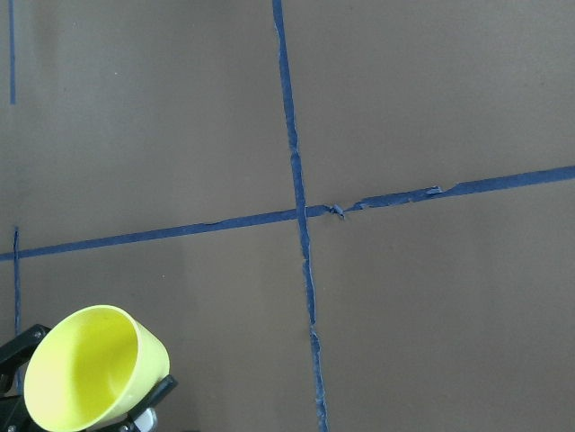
<question>Point <245, 67> is how far from point <162, 106> in millimetres?</question>
<answer>110</answer>
<question>what depth is point <39, 373> at
[millimetres]</question>
<answer>286</answer>
<question>Distance of point <162, 106> from the lens in millimetres?</question>
<answer>471</answer>
<question>Is the camera more than 340 mm away from point <13, 194>?</question>
<answer>Yes</answer>
